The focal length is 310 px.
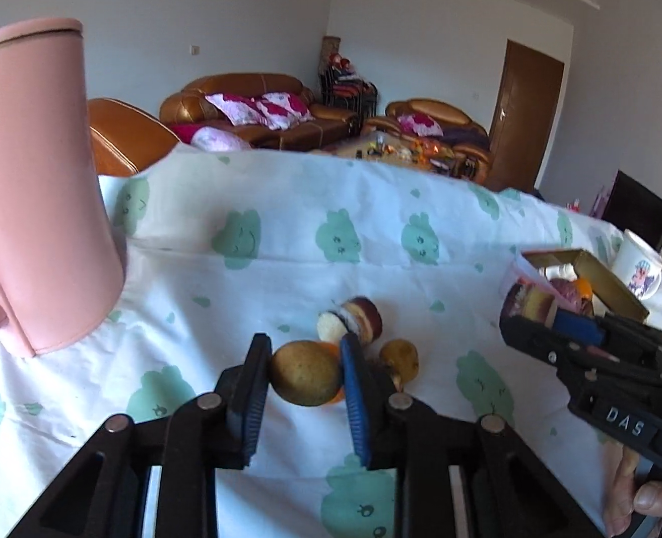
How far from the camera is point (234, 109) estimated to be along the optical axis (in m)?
2.01

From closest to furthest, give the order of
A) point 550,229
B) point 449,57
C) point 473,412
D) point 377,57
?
point 473,412, point 550,229, point 449,57, point 377,57

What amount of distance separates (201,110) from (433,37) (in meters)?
3.37

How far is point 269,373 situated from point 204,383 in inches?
3.10

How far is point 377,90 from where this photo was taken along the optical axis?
12.663ft

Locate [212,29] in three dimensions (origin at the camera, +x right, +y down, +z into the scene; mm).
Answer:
(-1023, -2200, 2031)

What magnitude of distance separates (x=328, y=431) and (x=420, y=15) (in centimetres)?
480.3

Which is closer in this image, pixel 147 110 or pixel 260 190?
pixel 260 190

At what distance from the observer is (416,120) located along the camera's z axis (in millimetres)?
3259

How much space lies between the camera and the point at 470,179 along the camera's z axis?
3.08m

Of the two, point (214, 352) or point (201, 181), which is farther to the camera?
point (201, 181)

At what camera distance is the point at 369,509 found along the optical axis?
118 millimetres

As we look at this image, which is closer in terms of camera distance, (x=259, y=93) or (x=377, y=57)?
(x=259, y=93)

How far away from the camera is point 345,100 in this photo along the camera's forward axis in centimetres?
360.6

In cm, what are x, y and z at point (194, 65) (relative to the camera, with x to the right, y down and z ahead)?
(-116.0, -179.5, 207.8)

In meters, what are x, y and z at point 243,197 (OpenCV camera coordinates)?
(-0.082, -0.068, 0.279)

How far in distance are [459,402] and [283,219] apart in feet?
0.71

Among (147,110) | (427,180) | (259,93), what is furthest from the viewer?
(259,93)

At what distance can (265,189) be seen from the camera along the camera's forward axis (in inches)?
11.35

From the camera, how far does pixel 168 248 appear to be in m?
0.24

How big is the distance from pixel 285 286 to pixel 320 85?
4470mm

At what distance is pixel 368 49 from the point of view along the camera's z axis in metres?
3.58

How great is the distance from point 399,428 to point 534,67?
16.017ft
